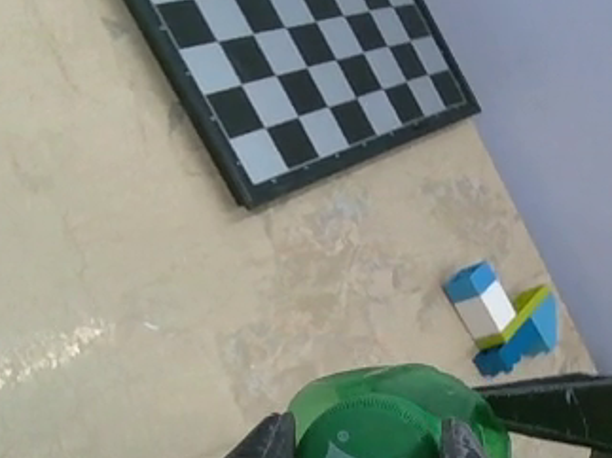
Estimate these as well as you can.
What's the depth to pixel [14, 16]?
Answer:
0.509 m
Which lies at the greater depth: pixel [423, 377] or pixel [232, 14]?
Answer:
pixel [232, 14]
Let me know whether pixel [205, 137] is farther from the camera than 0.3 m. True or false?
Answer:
true
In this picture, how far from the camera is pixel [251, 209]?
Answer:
0.547 m
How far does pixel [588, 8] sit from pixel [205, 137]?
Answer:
0.374 m
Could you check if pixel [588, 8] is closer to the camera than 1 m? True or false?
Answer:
true
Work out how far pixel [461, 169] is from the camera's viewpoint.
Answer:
0.719 m
